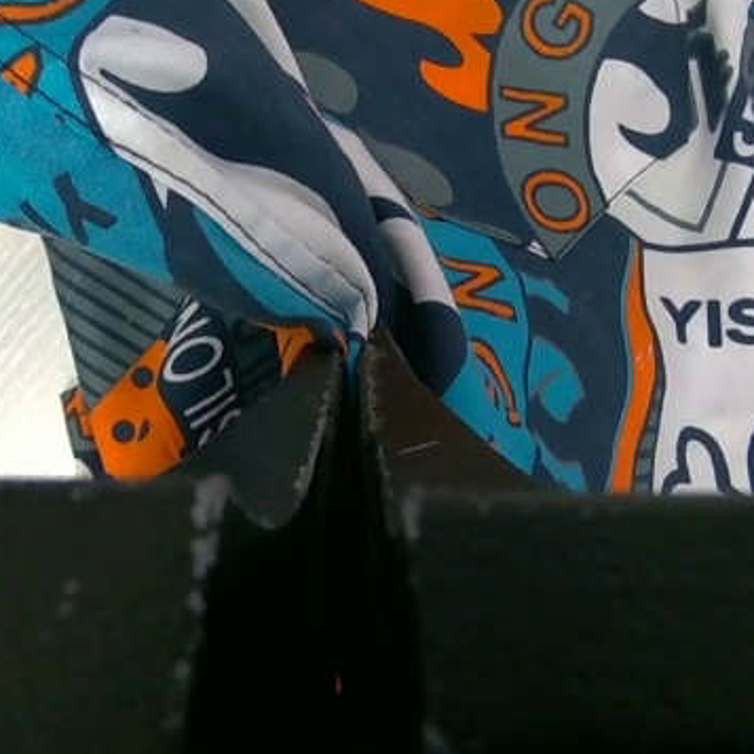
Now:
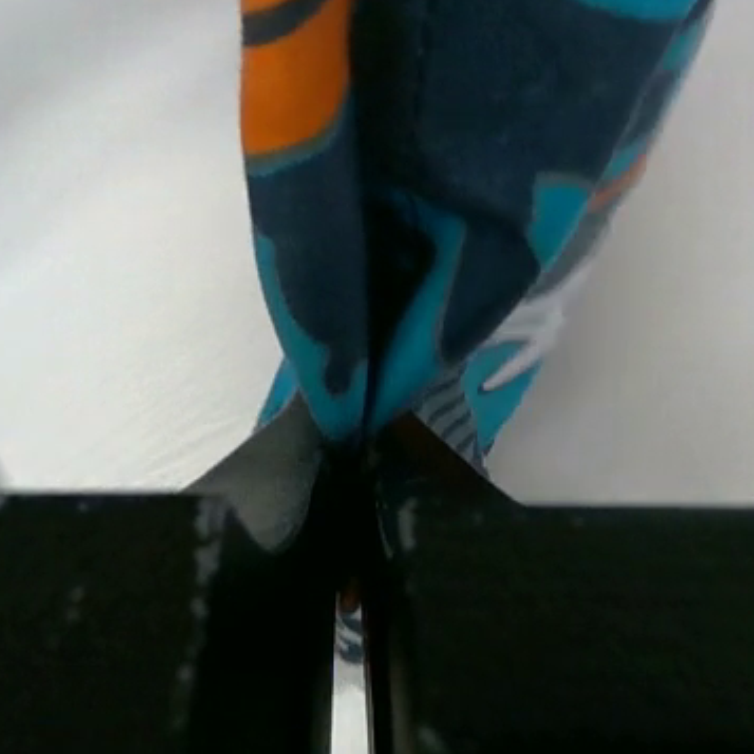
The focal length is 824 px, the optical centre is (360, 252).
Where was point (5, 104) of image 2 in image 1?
out of view
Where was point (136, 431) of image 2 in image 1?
out of view
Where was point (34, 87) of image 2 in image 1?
out of view
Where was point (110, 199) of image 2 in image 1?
out of view
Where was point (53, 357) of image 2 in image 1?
out of view
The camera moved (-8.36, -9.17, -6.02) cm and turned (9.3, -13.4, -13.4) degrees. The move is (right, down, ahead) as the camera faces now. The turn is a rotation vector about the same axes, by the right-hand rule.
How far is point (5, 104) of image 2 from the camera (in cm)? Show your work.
In image 1: out of view, so can't triangulate
Depth by eye ≈ 42.5 cm
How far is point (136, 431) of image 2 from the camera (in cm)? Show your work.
In image 1: out of view, so can't triangulate
Depth by eye ≈ 36.8 cm
